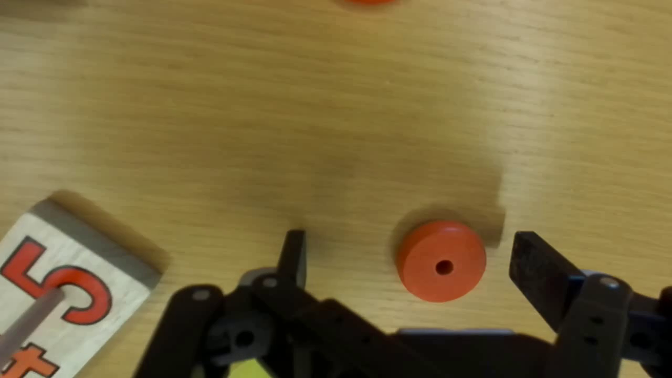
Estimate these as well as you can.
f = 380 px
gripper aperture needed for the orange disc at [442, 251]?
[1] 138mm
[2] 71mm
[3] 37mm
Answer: [3]
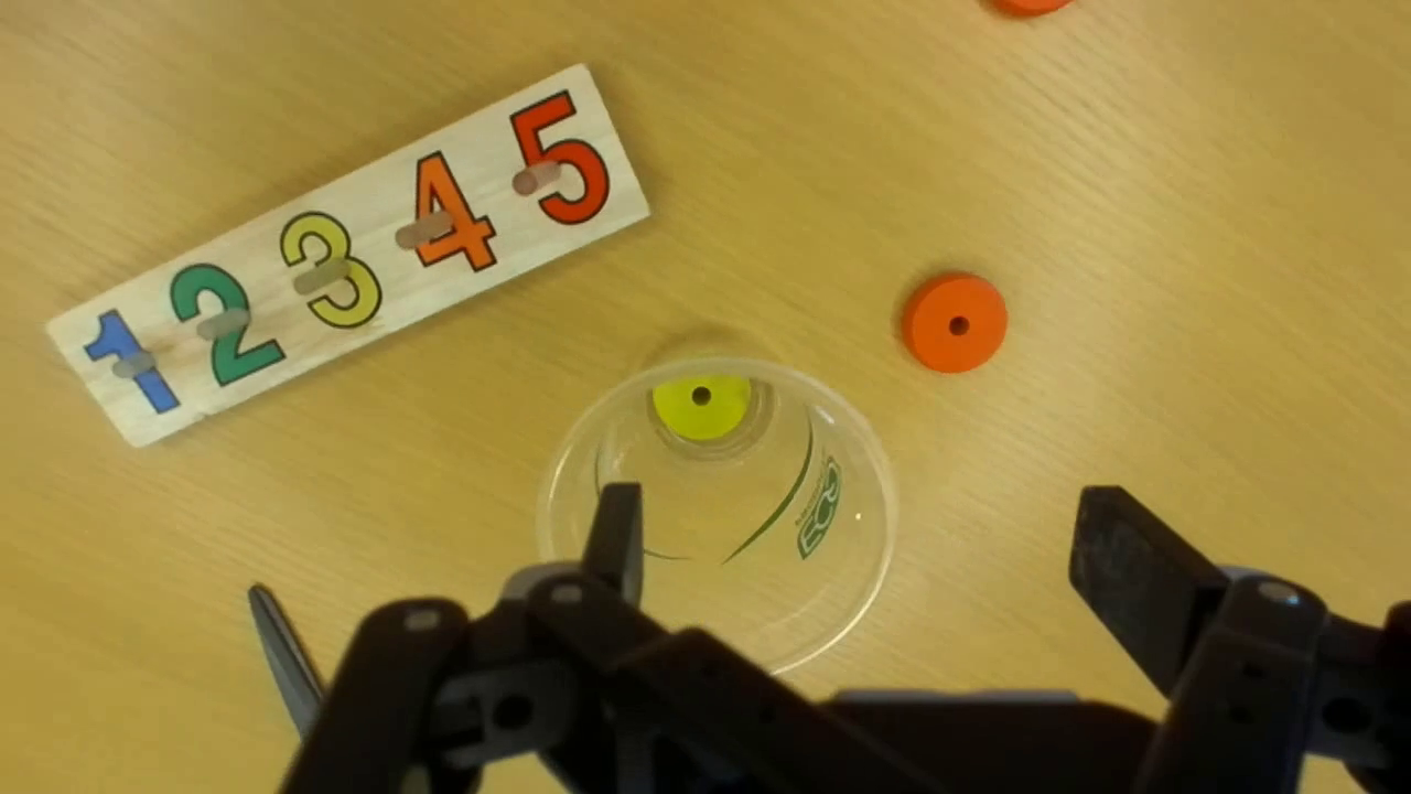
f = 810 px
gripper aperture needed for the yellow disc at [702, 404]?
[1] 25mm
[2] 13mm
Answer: [1]
